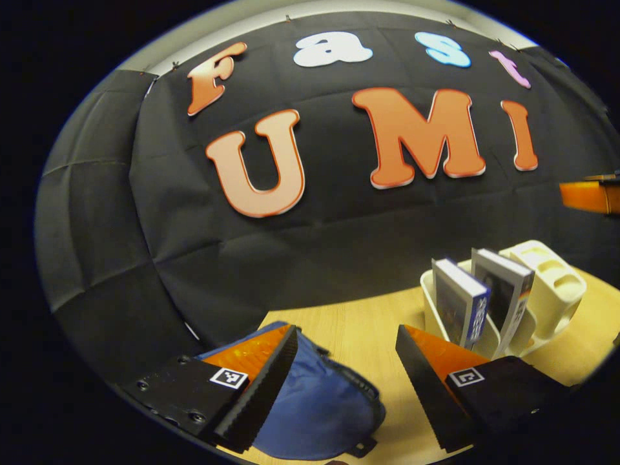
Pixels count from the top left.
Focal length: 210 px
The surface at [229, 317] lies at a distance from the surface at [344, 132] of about 77.3 centimeters.
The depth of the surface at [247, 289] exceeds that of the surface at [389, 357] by 34.6 centimeters.
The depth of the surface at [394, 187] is 47.6 centimeters.
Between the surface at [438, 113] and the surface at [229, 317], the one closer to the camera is the surface at [438, 113].
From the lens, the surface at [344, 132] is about 45.0 centimeters away.
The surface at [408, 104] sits 38.8 centimeters from the camera.
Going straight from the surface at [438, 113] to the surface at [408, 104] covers 8.5 centimeters.
